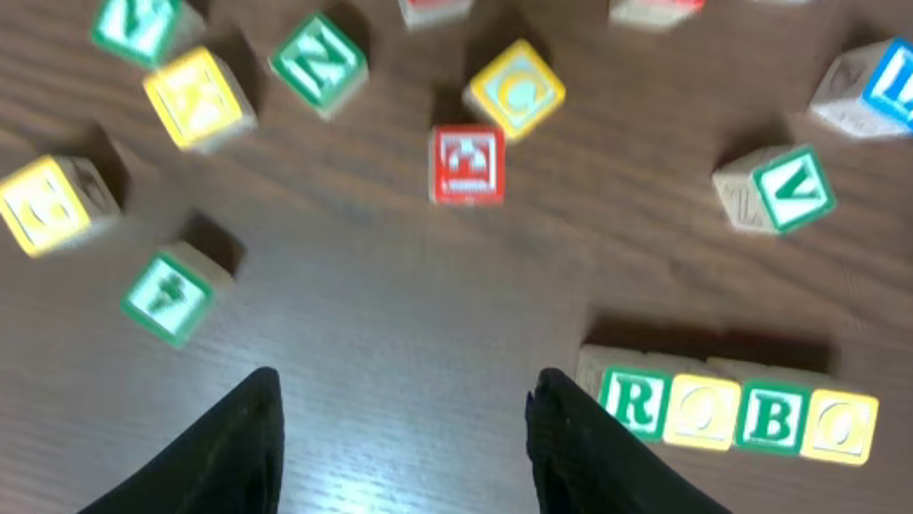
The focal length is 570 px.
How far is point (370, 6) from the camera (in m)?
0.26
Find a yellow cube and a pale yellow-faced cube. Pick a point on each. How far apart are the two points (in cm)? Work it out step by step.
Yellow cube: at (842, 410), depth ≈ 23.9 cm
Pale yellow-faced cube: at (195, 91), depth ≈ 22.7 cm
Offset across the image ≈ 30.3 cm
Depth offset = 23.9 - 22.7 = 1.2 cm
Straight-line distance = √(offset across the image² + depth offset²) = √(30.3² + 1.2²) = 30.3 cm
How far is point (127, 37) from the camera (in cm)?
22.5
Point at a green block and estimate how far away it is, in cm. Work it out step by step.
Location: (773, 401)
Edge pixels: (766, 451), (778, 384)
Apparent size = √((778 - 766)² + (451 - 384)²) = 68 px
True size ≈ 2.9 cm
Distance = focal length · true size / apparent size = 570 · 2.9 / 68 = 24.3 cm
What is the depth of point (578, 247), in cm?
26.4
